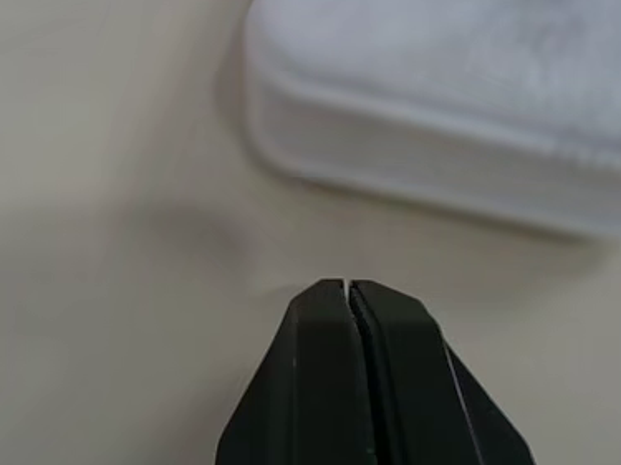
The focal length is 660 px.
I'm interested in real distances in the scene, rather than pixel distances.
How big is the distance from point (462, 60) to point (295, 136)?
1.11 inches

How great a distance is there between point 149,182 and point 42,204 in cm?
1.9

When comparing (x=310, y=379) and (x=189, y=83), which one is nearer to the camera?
(x=310, y=379)

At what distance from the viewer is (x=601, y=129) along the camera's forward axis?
0.093 metres

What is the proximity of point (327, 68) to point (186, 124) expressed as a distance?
3.5cm

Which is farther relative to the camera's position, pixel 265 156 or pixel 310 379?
pixel 265 156

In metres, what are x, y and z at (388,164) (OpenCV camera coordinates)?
(0.013, -0.011, 0.107)

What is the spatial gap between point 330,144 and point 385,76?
0.016 metres

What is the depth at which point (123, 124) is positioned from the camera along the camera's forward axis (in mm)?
118

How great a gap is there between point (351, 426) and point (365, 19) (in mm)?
61

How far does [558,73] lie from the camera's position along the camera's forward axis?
0.312 ft

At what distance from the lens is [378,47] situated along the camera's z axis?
3.75 inches

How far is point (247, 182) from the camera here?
11.6 cm

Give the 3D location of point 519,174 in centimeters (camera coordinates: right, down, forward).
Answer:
(3.2, -0.9, 10.2)

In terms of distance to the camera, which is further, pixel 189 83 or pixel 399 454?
pixel 189 83

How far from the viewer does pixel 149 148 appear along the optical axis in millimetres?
117

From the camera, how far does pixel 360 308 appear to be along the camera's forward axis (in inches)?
3.20

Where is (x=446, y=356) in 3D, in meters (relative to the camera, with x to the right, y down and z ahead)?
(0.015, 0.014, 0.071)

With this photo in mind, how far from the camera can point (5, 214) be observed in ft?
0.363

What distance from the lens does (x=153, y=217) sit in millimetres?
112

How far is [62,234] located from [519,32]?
0.079 m
